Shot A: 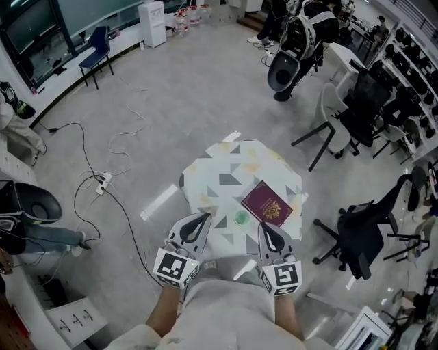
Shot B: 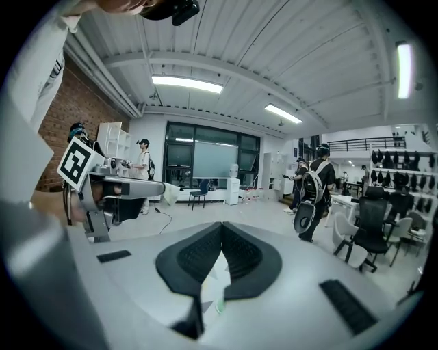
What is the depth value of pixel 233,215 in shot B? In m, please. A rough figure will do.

2.5

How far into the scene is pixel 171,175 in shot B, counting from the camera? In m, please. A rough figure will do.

3.2

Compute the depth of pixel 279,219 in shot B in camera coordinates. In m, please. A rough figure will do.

2.3

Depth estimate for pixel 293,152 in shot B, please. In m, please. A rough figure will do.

4.4

